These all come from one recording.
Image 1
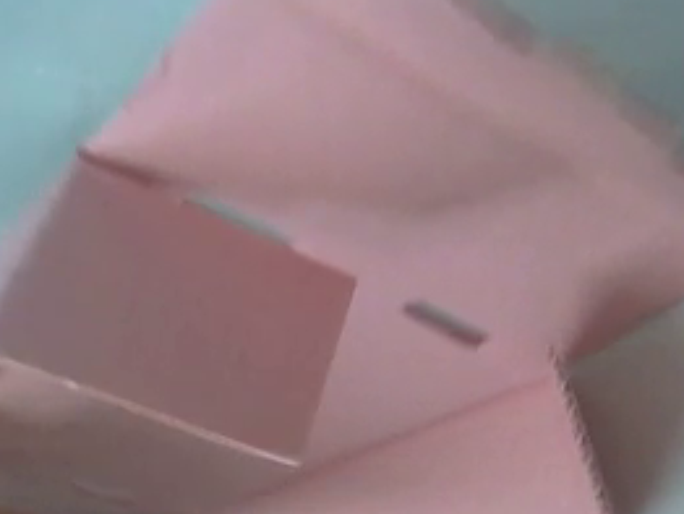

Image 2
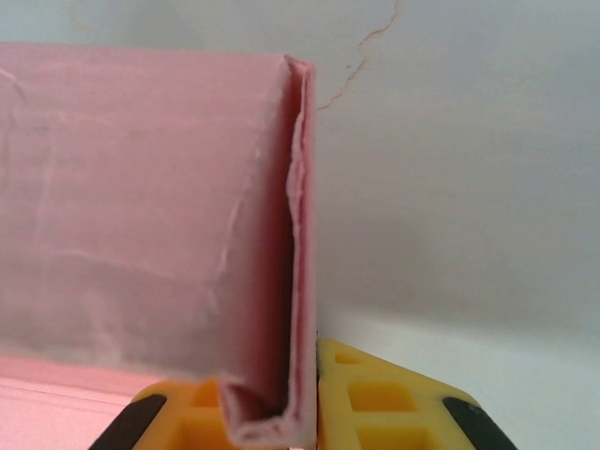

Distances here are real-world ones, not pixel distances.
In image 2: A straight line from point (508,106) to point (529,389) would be 10 centimetres long.
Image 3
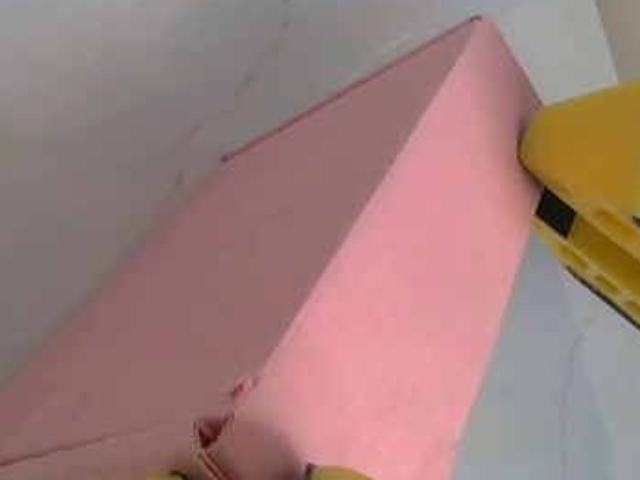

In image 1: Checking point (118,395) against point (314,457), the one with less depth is point (118,395).
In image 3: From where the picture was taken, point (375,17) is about 37 centimetres away.
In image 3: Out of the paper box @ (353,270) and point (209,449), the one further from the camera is the paper box @ (353,270).
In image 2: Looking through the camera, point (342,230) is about 14 centimetres away.
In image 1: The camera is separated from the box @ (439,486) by 23 centimetres.
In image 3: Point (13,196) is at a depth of 18 centimetres.
